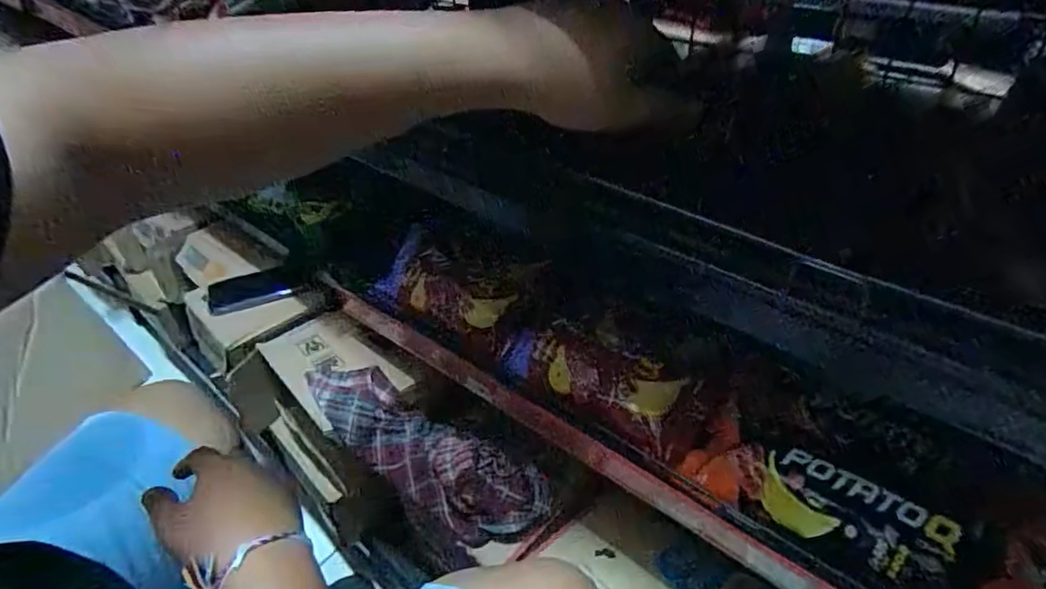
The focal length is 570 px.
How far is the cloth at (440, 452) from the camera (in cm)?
70.2
